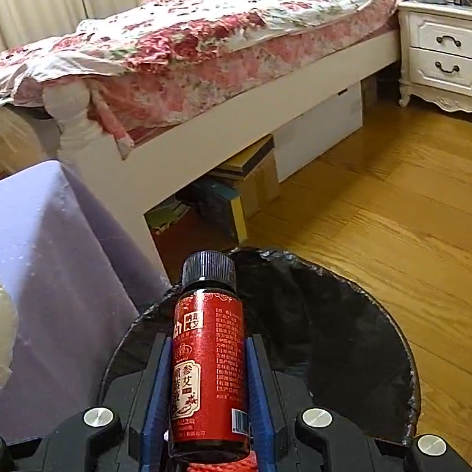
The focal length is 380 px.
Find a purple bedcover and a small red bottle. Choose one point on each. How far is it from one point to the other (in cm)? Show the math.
Purple bedcover: pixel (78, 280), depth: about 33.5 cm
Small red bottle: pixel (210, 420), depth: about 9.1 cm
Gap across the image: about 12.4 cm
Depth gap = 33.5 - 9.1 = 24.4 cm
Total distance = sqrt(gap across the image^2 + depth gap^2) = sqrt(12.4^2 + 24.4^2) = 27.4 cm
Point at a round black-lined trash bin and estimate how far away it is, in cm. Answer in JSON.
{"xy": [325, 332], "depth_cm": 34.8}
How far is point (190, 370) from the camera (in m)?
0.102
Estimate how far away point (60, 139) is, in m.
0.692
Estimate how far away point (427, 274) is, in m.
0.885
